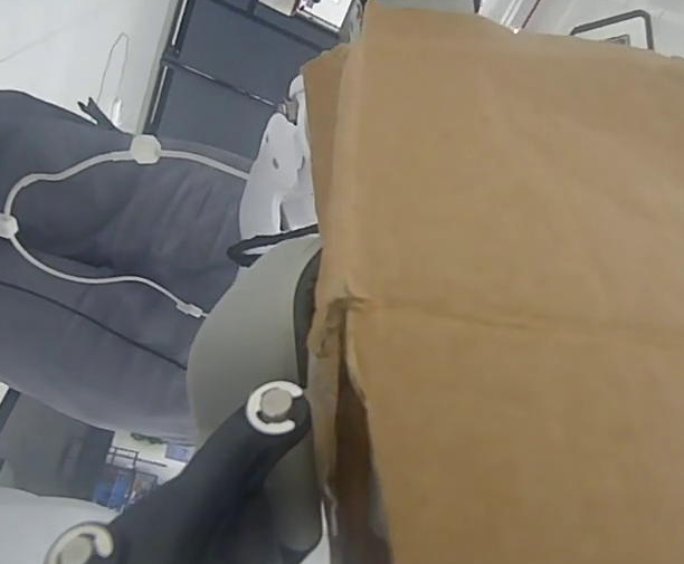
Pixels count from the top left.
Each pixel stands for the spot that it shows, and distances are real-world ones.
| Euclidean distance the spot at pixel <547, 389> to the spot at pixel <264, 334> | 5.9 cm |
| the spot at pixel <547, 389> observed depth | 6.9 cm |
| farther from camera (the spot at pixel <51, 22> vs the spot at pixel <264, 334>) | the spot at pixel <51, 22> |
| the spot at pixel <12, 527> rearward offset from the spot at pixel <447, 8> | 15.6 cm |
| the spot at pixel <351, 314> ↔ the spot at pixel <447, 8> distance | 16.2 cm |
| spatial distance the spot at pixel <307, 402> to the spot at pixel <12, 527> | 37.3 cm |
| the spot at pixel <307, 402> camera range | 8.4 cm |
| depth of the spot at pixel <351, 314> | 7.4 cm |
